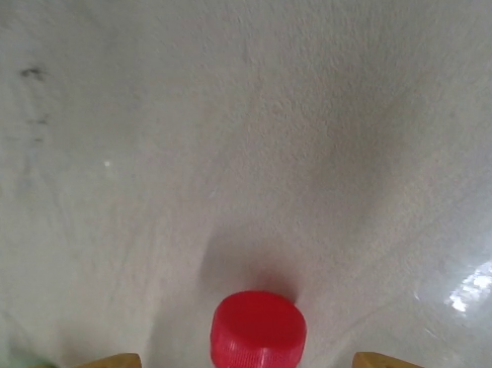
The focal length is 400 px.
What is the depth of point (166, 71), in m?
0.116
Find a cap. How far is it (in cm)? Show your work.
Pixel: (259, 326)
Endpoints: (211, 330), (303, 348)
Apparent span = sqrt((303 - 211)^2 + (348 - 330)^2) = 94 px
Real span ≈ 3.0 cm
Depth = focal length * real span / apparent span = 400 * 3.0 / 94 = 12.8 cm
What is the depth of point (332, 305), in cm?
14.1
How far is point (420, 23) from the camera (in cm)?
8.9
